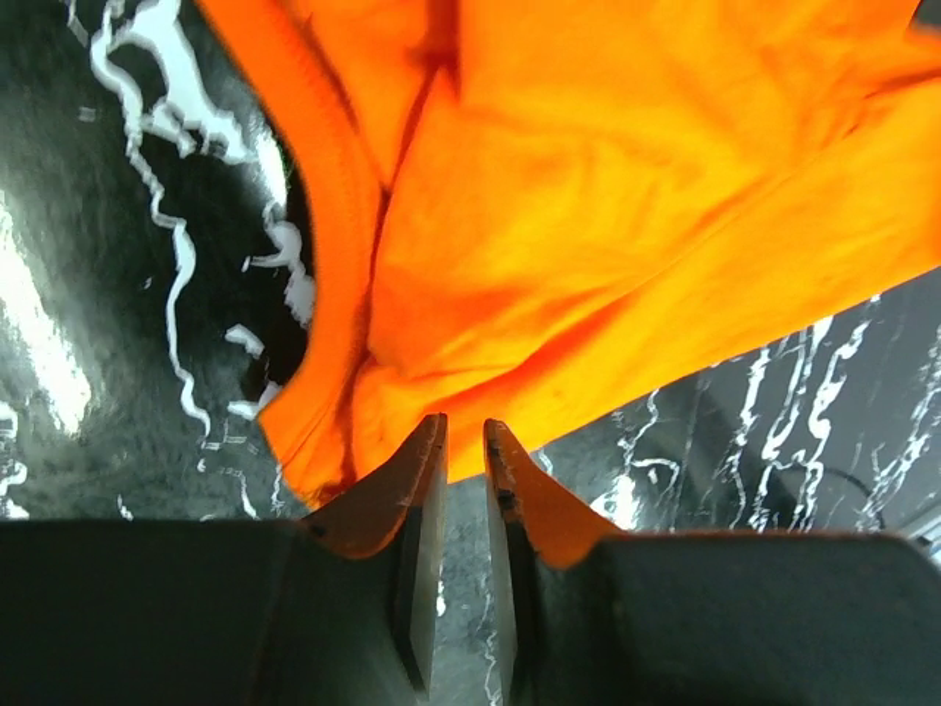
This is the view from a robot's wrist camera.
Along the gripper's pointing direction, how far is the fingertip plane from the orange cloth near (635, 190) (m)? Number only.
0.079
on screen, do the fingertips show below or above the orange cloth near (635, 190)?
Below.
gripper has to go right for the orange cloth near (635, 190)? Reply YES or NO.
YES.
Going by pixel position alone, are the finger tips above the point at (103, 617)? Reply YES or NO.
YES.
